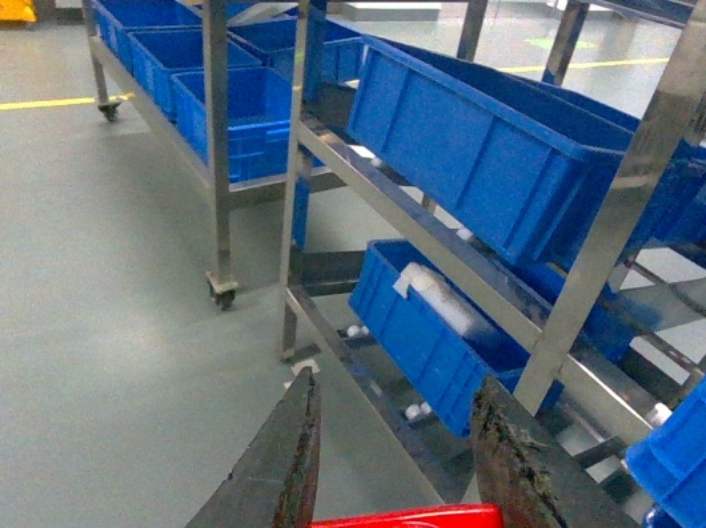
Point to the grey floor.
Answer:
(60, 282)

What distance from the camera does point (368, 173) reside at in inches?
34.37

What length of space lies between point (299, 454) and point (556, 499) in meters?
0.036

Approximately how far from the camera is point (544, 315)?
0.637m

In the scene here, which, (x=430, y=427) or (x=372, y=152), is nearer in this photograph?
(x=372, y=152)

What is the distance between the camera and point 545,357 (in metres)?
0.616

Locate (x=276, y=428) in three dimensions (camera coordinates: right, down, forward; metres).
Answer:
(-0.012, 0.025, 0.081)

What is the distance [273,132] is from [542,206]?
33.70 inches

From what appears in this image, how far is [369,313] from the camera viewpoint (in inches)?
46.20

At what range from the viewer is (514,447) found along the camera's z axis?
0.258 ft

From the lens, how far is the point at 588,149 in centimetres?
60.7

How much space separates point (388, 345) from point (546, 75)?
0.793m

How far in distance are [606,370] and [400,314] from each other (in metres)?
0.538

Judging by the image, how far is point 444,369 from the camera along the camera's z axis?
994 millimetres

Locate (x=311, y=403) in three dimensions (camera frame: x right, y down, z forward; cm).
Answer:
(-0.7, 2.4, 9.0)

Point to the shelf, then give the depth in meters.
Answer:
[605,216], 0.518 meters

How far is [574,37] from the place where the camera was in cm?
128.2

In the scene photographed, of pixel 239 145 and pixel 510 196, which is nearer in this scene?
pixel 510 196

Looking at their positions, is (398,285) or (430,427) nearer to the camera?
(398,285)
